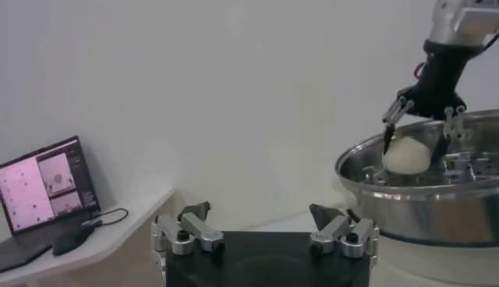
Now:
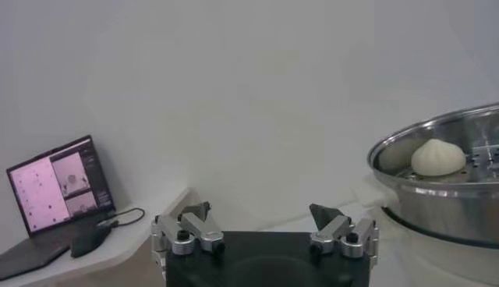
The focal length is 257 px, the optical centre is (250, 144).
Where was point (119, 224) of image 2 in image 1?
[103, 223]
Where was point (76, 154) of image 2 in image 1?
[63, 155]
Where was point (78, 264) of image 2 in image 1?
[59, 262]
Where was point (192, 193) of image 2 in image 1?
[177, 194]
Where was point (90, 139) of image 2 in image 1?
[77, 140]
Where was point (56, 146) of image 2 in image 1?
[43, 146]
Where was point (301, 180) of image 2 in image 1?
[281, 184]
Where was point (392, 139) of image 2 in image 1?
[360, 147]
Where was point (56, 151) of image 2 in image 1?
[43, 151]
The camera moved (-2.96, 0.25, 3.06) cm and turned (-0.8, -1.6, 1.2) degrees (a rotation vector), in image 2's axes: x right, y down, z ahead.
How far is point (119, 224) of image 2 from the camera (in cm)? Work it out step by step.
In image 1: (103, 223)
Lens distortion: small
Without the rotation = (103, 223) rotated by (0.8, 1.6, -1.2) degrees = (115, 221)
Shift in x = 115 − 119 = -4 px, too small to triangulate
Depth by eye ≈ 66.0 cm
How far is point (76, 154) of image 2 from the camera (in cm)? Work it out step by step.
In image 1: (63, 155)
Lens distortion: small
Without the rotation = (63, 155) rotated by (0.8, 1.6, -1.2) degrees = (74, 155)
Shift in x = 74 − 76 = -2 px, too small to triangulate
Depth by eye ≈ 80.7 cm
